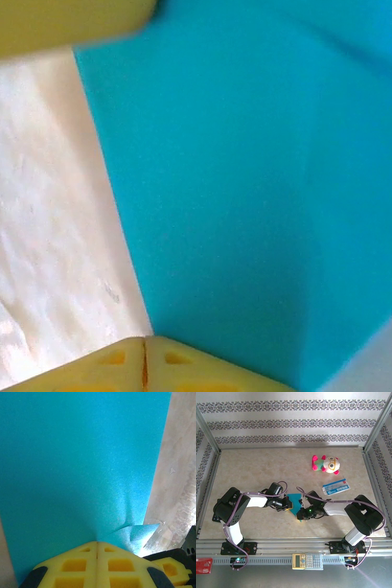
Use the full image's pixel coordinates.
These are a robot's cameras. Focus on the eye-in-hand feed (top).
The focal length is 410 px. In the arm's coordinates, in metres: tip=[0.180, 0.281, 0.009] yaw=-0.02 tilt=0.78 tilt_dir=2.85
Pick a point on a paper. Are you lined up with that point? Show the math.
Paper: at (261, 189)
Where the gripper would land if lowered vertically: (153, 356)
Error right in the image ≈ 0.024 m
Error up in the image ≈ 0.043 m
Image right, in the arm's axes = (cos(yaw), sin(yaw)) = (cos(-0.02), sin(-0.02)) = (1.000, -0.020)
Image up, in the arm's axes = (-sin(yaw), cos(yaw)) = (0.020, 1.000)
Move = error right × image right + error up × image up = 0.024 × (1.000, -0.020) + 0.043 × (0.020, 1.000) = (0.025, 0.043) m
Target = tip + move = (0.180, 0.281) + (0.025, 0.043) = (0.205, 0.324) m
Length of the move = √(0.025² + 0.043²) = 0.050 m
Lined up (within 0.02 m)? 0.050 ≥ 0.02, so no
